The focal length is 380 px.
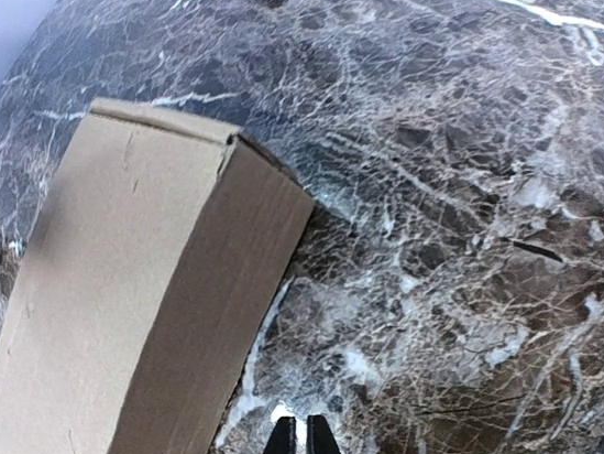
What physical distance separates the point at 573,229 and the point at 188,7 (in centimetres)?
26.0

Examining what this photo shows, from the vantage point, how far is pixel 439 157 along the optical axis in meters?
0.124

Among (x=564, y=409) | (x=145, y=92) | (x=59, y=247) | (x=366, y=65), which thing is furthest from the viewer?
(x=145, y=92)

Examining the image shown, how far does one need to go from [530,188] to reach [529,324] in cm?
4.3

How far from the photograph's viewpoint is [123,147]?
0.374 ft

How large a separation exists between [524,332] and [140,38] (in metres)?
0.294

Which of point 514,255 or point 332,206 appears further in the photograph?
point 332,206

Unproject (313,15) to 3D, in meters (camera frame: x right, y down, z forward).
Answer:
(0.006, -0.107, 0.171)

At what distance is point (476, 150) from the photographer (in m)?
0.119

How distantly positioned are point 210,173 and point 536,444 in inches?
4.77

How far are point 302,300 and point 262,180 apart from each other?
0.046 metres

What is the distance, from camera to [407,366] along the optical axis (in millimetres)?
108

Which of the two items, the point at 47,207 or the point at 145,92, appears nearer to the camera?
the point at 47,207

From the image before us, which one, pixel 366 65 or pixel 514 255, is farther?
pixel 366 65

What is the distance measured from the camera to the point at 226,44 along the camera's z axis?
19.2cm

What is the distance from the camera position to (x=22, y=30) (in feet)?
1.427

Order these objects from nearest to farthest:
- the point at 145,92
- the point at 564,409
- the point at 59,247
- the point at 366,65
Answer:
1. the point at 564,409
2. the point at 59,247
3. the point at 366,65
4. the point at 145,92

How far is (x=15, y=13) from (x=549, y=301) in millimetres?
734

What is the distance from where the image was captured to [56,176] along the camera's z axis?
0.434 ft

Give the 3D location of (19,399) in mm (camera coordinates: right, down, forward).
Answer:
(-113, 67, 109)

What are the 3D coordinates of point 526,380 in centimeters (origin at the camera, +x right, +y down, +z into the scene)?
(6.7, 4.5, 9.1)

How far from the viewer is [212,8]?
0.695 ft

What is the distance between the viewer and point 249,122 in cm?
16.4
